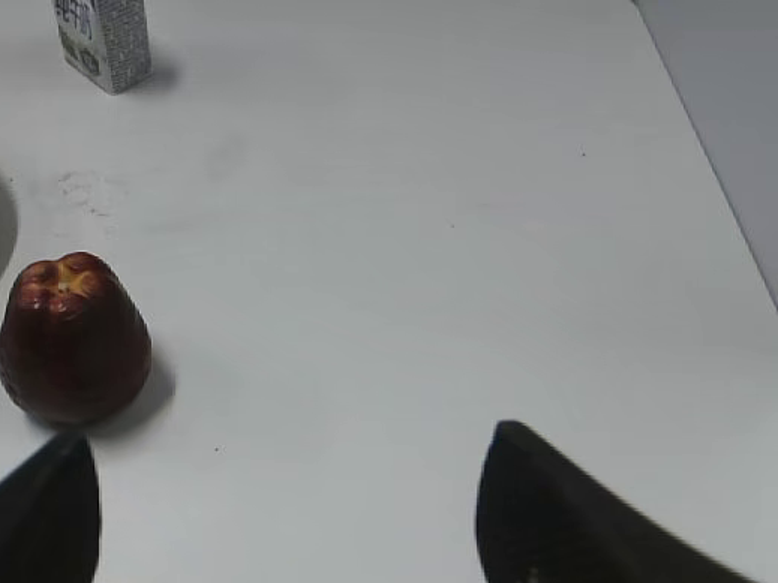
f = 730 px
Input: gripper has to go right for the dark red apple?
Output: No.
Input: how far in front of the tool tip is the dark red apple, along the approach
(Unit: millimeters) Reply in plain English.
Output: 201 millimeters along the approach axis.
